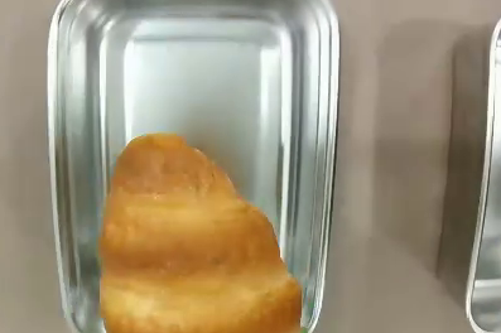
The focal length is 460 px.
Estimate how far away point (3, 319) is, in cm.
28.1
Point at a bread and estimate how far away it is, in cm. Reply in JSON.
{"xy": [202, 304], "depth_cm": 10.0}
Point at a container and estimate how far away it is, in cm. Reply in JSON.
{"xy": [216, 56], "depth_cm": 23.8}
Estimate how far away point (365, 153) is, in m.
0.255
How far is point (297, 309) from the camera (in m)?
0.112
